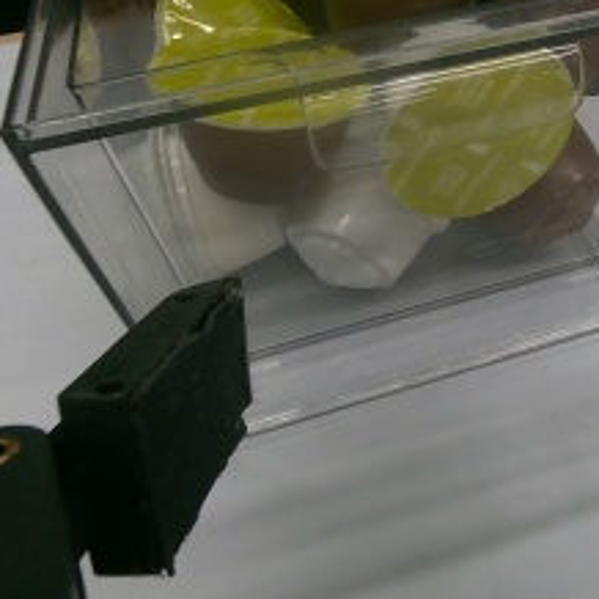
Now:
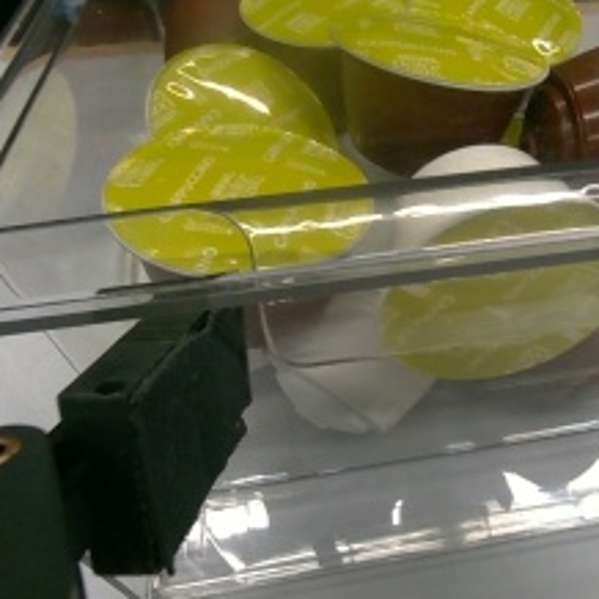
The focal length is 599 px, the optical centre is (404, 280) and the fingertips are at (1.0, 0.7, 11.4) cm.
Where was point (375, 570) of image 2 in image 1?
[386, 397]
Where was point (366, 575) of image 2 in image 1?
[380, 402]
